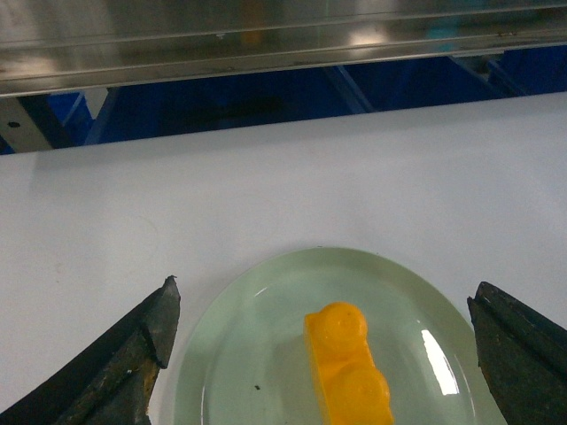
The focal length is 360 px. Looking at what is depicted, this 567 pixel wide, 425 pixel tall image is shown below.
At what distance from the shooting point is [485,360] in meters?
0.093

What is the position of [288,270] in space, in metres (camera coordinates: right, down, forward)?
(-0.001, 0.035, 0.251)

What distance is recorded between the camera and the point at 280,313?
23.6 cm

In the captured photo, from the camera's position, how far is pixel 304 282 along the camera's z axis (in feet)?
0.820

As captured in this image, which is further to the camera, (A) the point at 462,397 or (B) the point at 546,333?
(A) the point at 462,397

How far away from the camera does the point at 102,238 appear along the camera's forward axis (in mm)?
280

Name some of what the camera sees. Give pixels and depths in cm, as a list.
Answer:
- yellow brick (347, 372): 16.8 cm
- pale green plate (239, 355): 22.0 cm

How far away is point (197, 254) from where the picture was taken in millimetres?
270

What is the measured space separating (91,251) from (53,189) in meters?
0.086

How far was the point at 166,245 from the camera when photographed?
276mm

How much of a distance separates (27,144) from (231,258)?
0.355 m

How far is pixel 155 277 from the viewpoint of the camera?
25.8cm

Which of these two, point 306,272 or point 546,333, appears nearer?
point 546,333

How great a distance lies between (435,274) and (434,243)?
29mm

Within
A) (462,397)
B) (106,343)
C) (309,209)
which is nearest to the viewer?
(106,343)

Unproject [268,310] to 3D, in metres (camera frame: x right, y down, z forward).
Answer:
(-0.014, 0.060, 0.237)

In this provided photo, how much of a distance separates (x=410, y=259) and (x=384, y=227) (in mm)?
34

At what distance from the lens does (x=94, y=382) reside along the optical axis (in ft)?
0.218
